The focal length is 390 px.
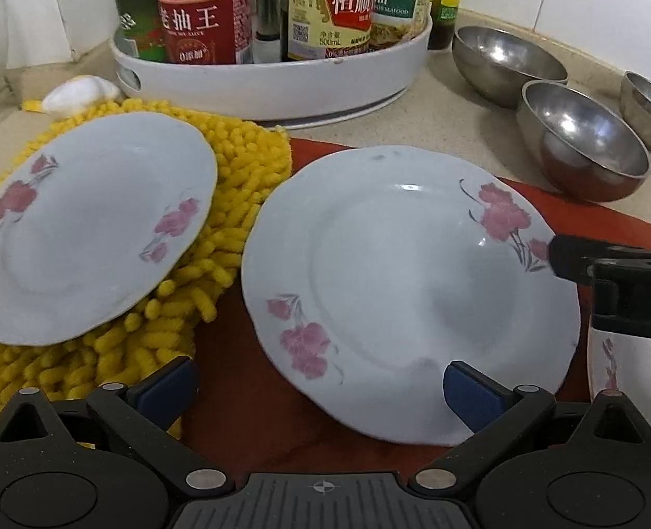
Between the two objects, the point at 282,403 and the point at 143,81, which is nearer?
the point at 282,403

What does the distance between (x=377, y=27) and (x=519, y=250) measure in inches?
7.78

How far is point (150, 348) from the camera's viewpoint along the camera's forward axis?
0.497ft

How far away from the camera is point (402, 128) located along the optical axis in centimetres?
27.8

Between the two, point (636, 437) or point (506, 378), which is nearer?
point (636, 437)

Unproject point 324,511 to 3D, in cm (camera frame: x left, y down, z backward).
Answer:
(0.0, 3.8, -5.2)

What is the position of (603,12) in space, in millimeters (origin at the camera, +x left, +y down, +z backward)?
(-343, -315, -310)

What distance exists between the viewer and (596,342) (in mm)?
161

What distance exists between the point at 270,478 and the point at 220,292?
123 millimetres

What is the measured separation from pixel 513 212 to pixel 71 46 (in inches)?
15.78

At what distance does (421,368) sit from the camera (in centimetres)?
16.1

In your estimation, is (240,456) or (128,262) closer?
(240,456)

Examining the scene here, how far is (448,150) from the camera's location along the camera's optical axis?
0.876ft

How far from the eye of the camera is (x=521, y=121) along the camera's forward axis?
0.235 m

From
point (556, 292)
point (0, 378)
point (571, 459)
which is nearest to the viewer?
point (571, 459)

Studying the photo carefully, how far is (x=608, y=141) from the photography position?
243mm

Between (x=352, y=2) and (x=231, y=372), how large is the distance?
0.218 m

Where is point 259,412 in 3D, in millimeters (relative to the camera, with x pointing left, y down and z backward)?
(27, 60, -149)

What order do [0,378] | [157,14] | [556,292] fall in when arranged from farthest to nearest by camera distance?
[157,14] → [556,292] → [0,378]

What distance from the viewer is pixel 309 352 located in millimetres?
158

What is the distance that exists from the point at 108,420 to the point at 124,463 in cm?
1.8

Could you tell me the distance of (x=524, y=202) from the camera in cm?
21.4

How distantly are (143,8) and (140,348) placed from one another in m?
0.238
